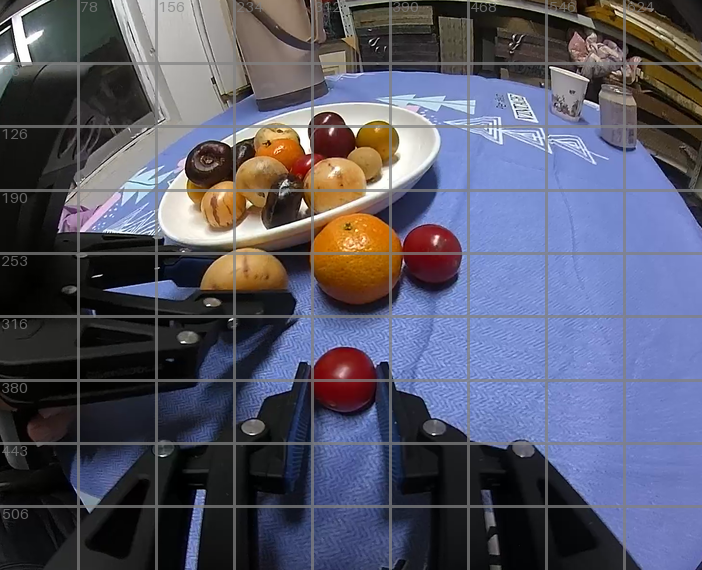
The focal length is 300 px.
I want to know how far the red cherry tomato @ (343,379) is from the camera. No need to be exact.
108 millimetres.
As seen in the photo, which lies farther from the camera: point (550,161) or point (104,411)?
Point (550,161).
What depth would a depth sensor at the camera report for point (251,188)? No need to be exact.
191 millimetres.
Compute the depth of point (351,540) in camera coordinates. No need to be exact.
81 millimetres.
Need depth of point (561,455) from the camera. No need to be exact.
86 millimetres.
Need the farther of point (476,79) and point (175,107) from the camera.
Point (175,107).
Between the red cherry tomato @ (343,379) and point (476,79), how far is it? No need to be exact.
695 millimetres.
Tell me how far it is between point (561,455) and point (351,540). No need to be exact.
94 millimetres.
